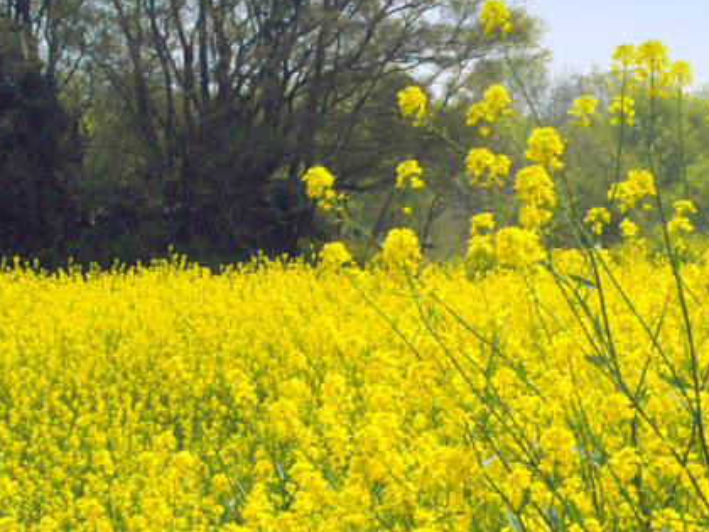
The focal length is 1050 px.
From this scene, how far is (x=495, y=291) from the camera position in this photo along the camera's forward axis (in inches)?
211

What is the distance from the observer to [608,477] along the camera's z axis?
8.77 feet

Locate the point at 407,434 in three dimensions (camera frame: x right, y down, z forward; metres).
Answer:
(0.21, 0.64, 4.01)

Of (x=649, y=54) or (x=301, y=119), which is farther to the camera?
(x=301, y=119)

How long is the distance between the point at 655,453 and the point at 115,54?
23.0m

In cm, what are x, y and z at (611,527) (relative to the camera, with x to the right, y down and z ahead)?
(70, 71, 283)

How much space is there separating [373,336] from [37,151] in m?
18.3

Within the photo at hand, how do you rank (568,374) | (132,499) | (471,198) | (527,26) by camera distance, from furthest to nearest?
(471,198) → (527,26) → (132,499) → (568,374)

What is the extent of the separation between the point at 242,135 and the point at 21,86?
4.96m

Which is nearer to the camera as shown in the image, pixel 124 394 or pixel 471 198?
pixel 124 394

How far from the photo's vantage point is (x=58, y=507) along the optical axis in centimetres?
541

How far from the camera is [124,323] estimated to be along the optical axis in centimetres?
959

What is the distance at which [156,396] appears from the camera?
7.72m

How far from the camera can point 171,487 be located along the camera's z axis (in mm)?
4819

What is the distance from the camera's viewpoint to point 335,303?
31.4 ft

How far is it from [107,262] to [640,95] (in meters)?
21.6

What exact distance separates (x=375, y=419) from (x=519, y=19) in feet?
69.4

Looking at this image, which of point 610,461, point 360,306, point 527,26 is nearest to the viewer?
point 610,461

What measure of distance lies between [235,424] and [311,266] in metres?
9.36

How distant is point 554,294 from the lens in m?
4.95

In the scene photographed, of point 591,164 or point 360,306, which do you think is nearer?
point 360,306

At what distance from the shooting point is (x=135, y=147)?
24320 mm

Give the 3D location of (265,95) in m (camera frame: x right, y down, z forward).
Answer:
(-1.94, -3.85, 23.92)
